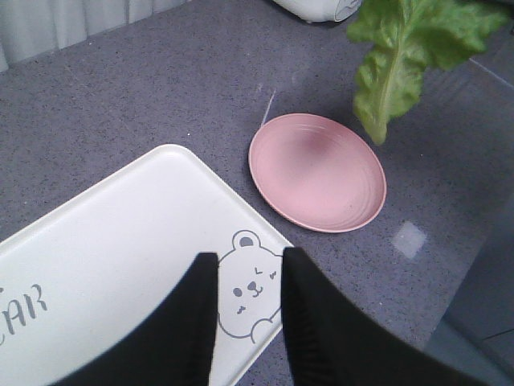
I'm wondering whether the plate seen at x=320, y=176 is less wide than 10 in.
yes
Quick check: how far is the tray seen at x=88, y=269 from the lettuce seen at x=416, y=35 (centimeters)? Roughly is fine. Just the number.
40
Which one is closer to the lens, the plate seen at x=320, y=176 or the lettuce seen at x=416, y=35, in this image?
lettuce
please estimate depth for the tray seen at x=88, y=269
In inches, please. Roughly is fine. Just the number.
16
